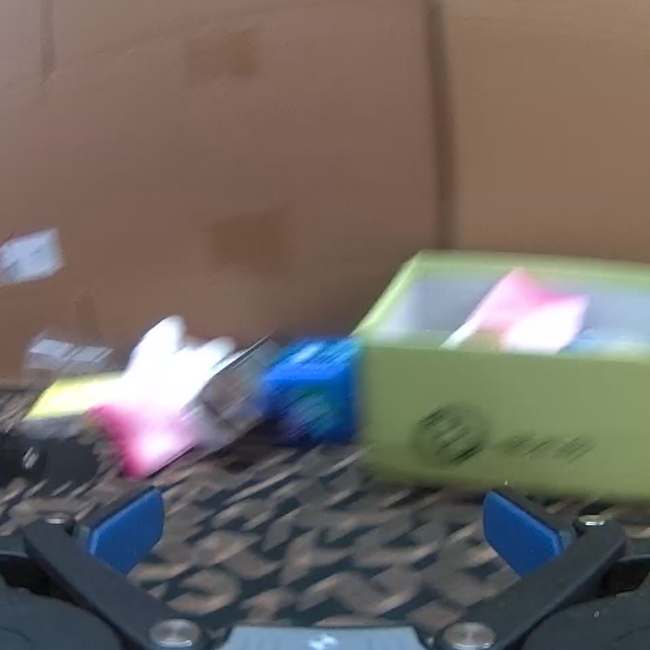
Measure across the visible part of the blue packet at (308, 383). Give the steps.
Real span ≈ 6.9 cm
Edge pixels: (306, 440), (310, 338)
Span in the image = √((310 − 306)² + (440 − 338)²) = 102 px
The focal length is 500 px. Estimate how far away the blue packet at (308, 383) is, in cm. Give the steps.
Distance = focal length × real span ÷ span in the image = 500 × 6.9 ÷ 102 = 33.8 cm
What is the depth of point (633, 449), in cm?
22.4
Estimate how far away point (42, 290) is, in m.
0.446
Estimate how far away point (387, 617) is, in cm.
18.2
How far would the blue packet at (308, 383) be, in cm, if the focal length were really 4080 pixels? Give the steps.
Distance = focal length × real span ÷ span in the image = 4080 × 6.9 ÷ 102 = 276.0 cm
